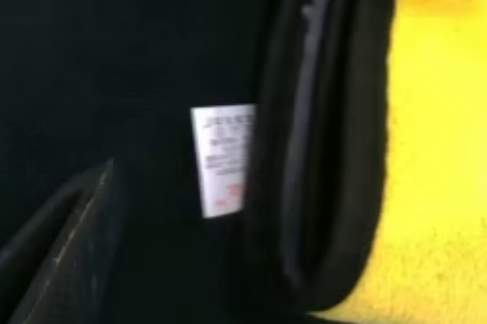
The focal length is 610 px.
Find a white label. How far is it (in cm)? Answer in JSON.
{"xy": [221, 123], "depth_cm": 14.0}
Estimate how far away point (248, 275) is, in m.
0.14
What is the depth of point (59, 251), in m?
0.09
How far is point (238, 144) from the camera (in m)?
0.14
